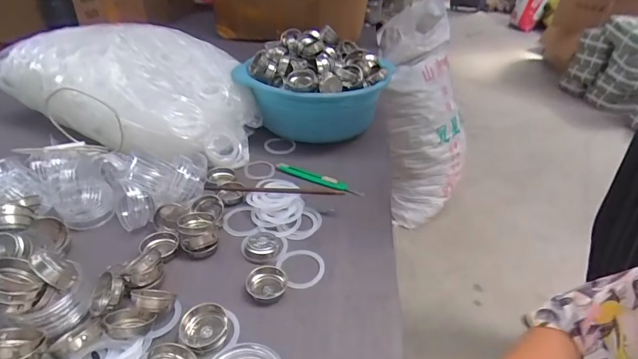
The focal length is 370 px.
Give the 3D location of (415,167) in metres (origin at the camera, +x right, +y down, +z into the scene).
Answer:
(0.392, -0.050, 1.502)

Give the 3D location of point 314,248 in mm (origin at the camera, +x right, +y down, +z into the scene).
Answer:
(-6, 88, 475)

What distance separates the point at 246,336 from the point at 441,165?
132.5cm

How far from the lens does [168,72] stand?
0.625m

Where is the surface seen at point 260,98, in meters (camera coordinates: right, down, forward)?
(-0.103, -0.143, 0.649)

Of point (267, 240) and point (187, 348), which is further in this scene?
point (267, 240)

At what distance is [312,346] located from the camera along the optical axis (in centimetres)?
36.2

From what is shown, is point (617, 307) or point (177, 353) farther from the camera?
point (177, 353)

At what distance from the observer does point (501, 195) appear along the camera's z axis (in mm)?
1727

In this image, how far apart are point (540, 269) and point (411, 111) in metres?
0.792

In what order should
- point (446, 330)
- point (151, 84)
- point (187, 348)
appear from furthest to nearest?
point (446, 330), point (151, 84), point (187, 348)

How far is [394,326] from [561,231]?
1585mm

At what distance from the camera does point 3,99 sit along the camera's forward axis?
29.73 inches

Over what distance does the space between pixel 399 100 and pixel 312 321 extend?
1126 mm

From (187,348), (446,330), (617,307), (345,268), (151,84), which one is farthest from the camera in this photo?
(446,330)

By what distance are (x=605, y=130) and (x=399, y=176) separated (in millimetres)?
1554

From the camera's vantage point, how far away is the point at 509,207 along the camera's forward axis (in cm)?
169.5

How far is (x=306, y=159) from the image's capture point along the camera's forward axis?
0.665m

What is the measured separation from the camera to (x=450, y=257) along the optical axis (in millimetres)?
1459

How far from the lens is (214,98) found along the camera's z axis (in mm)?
638

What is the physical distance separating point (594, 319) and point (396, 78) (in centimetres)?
110.3

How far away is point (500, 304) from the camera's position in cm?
131.9

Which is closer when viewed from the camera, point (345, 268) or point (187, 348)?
point (187, 348)
